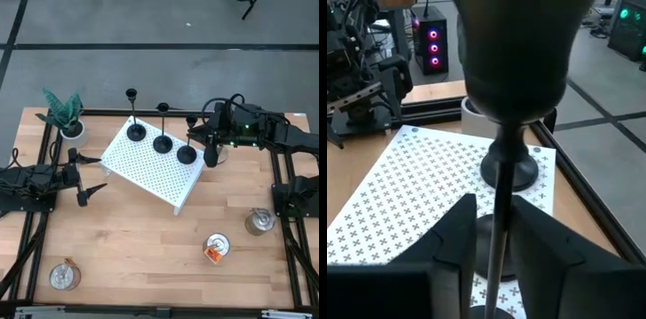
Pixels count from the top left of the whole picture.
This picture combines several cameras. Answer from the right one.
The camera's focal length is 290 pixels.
Q: Give the 3D distance separating the cup at (518, 53) and the surface at (428, 81). Report lengths in centimeters.
A: about 265.7 cm
Q: Give the 3D distance separating the surface at (472, 171) and the surface at (598, 227). Report lengths in centimeters.
A: about 24.3 cm
Q: Give the 3D distance separating the surface at (340, 74) and the surface at (491, 100). Report lengths in centimeters.
A: about 38.4 cm
Q: Give the 3D distance separating the surface at (535, 149) and the surface at (614, 203). Report lengths in centimeters.
A: about 140.9 cm
Q: Compare the cup at (518, 53) with the surface at (598, 227): which one is closer to the camera?
A: the cup at (518, 53)
Q: Compute the depth of the surface at (614, 203) in camera coordinates. Report lengths in centimeters.
A: about 161.4 cm
